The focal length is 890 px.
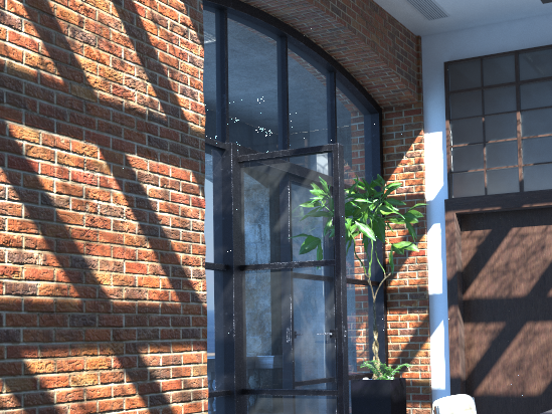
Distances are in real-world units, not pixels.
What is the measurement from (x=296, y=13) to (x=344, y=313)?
2372mm

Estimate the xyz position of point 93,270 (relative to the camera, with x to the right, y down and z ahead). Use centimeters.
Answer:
(-84, 30, 414)

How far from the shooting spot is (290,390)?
226 inches

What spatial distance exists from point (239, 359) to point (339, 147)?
155 centimetres

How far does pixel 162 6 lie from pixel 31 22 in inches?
39.8

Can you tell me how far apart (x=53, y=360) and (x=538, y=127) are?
525 centimetres

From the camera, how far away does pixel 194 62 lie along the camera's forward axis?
5043mm

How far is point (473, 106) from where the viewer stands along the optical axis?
318 inches

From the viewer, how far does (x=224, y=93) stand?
242 inches

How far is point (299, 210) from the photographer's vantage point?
5893mm

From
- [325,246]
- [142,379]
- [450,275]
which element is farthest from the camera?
[450,275]

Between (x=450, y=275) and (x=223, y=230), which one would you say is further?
(x=450, y=275)

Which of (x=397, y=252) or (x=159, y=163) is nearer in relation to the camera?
(x=159, y=163)

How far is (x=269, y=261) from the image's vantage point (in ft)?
19.5

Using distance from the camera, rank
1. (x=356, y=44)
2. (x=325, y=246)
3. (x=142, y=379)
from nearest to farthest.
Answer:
1. (x=142, y=379)
2. (x=325, y=246)
3. (x=356, y=44)

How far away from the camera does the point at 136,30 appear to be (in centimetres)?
461

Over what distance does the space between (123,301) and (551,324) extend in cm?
456

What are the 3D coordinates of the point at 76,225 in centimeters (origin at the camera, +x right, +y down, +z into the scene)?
(-90, 9, 408)

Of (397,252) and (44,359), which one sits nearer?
(44,359)

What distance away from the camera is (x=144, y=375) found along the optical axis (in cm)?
439

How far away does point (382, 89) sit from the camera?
26.8 ft

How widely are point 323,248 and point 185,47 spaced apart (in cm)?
160

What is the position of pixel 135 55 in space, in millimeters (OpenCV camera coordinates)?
(-705, -756, 4576)
